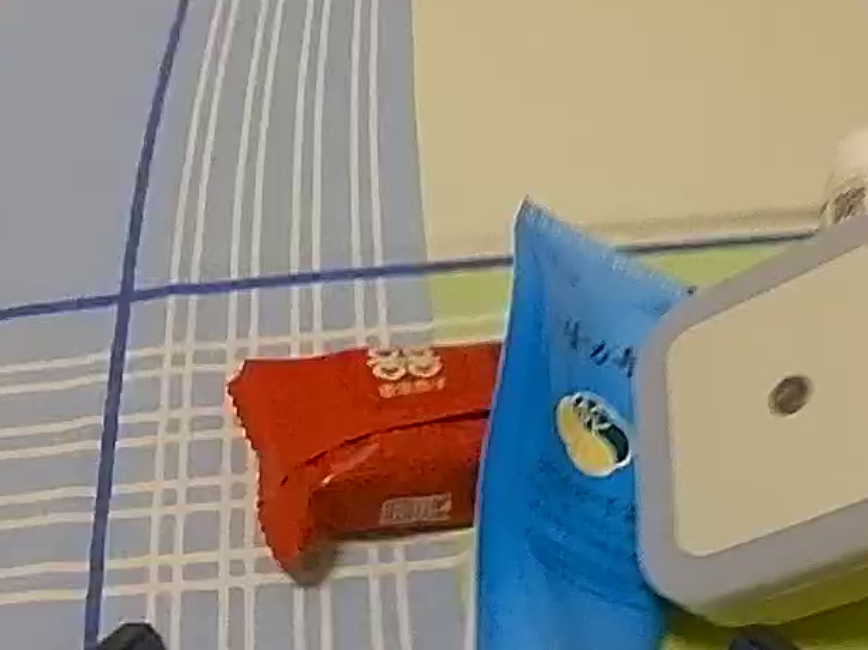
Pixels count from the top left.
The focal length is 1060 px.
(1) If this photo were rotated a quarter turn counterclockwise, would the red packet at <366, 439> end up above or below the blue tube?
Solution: below
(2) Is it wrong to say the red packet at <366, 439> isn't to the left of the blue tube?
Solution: yes
